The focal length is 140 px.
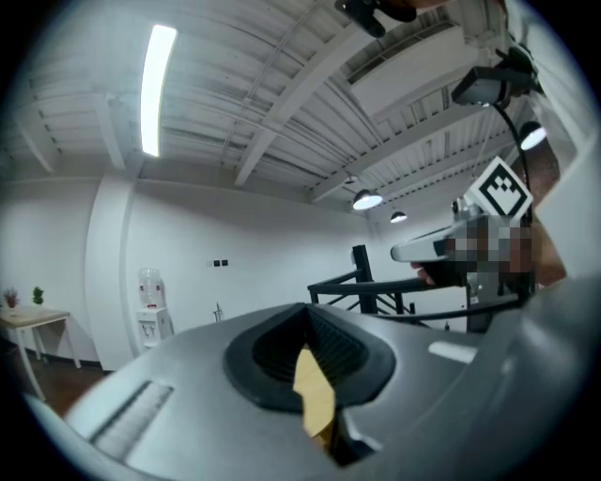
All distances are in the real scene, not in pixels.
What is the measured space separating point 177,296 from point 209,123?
6.987 feet

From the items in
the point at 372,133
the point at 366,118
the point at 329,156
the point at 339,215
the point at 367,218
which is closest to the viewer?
the point at 366,118

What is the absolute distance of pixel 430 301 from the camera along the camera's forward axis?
11.106 ft

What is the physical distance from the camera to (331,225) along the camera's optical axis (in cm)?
374.0

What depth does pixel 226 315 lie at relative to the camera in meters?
1.686

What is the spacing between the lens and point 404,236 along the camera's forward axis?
455.3 centimetres

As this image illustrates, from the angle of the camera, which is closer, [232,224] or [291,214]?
[232,224]

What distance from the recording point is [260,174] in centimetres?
240.2

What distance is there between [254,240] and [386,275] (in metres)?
4.984

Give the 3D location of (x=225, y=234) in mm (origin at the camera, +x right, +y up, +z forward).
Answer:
(-1164, 58, 1949)

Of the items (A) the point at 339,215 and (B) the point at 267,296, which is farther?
(A) the point at 339,215

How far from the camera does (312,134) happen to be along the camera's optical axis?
5.722 ft

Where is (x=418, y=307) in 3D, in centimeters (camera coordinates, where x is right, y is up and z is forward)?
(375.7, -228.8, 363.2)

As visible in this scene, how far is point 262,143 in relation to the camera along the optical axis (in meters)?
1.451

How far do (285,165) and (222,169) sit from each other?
3.544 ft

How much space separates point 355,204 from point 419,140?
1.494m

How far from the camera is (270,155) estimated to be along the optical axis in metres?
2.015
